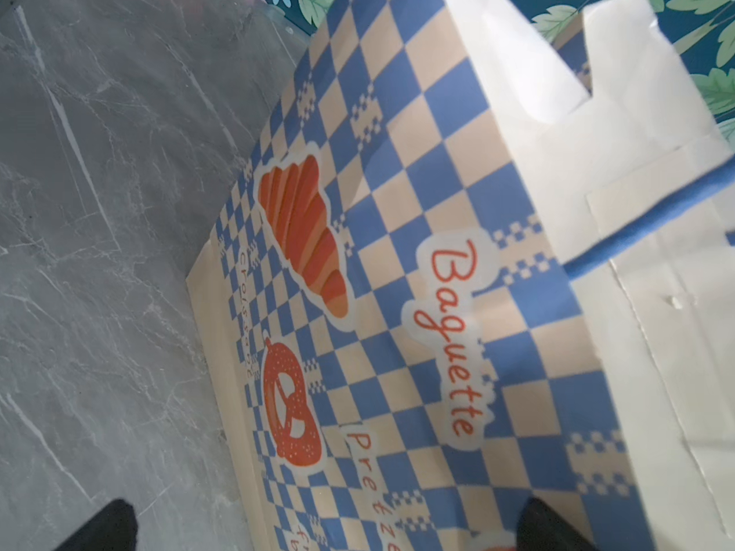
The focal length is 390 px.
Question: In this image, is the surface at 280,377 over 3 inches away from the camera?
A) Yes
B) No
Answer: A)

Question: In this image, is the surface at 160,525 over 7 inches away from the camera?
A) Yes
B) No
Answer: A)

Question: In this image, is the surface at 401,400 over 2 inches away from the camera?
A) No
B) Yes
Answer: B)

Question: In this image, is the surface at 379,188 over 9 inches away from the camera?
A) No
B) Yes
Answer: A)

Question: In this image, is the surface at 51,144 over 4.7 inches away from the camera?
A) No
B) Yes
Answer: B)

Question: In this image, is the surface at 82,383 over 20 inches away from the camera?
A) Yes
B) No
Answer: B)

